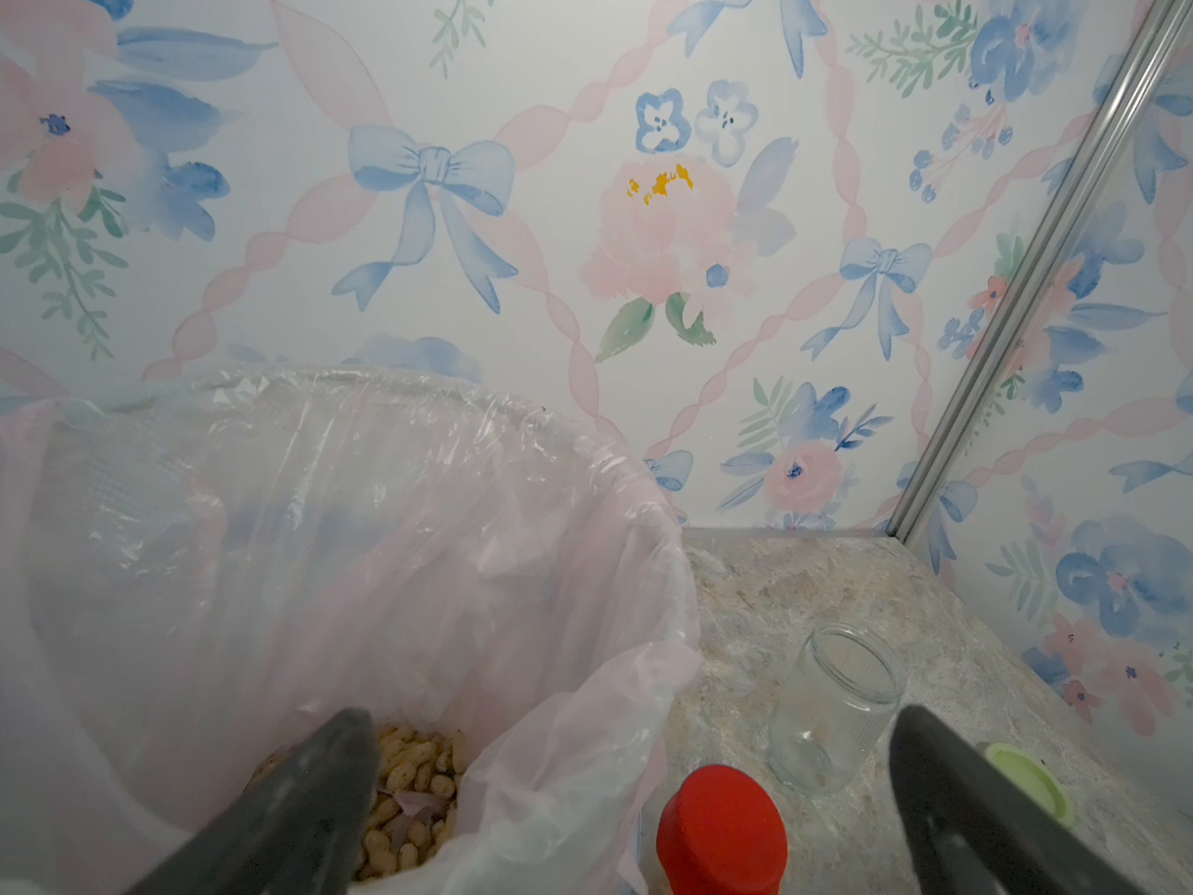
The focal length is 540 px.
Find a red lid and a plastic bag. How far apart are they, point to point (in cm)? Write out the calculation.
Red lid: pixel (723, 849), depth: about 28.5 cm
Plastic bag: pixel (231, 559), depth: about 27.2 cm
Gap across the image: about 29.1 cm
Depth gap = 28.5 - 27.2 = 1.3 cm
Total distance = sqrt(gap across the image^2 + depth gap^2) = sqrt(29.1^2 + 1.3^2) = 29.1 cm
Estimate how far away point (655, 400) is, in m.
0.689
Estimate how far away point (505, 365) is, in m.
0.607
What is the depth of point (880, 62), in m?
0.588
